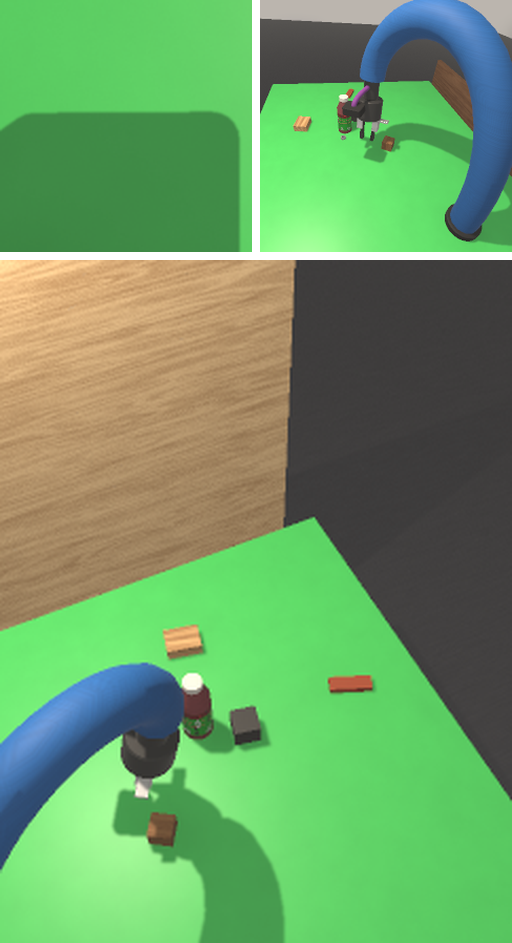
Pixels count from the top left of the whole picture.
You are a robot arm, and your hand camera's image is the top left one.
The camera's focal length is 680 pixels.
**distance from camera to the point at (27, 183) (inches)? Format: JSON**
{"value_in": 7.9}

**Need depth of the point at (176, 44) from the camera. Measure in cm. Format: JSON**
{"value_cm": 18.6}

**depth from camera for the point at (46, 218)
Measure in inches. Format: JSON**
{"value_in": 7.9}

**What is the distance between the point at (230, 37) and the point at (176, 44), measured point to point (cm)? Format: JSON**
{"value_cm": 1.5}

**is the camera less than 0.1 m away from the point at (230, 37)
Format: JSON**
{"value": false}

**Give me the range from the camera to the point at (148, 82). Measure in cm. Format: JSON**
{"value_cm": 18.9}

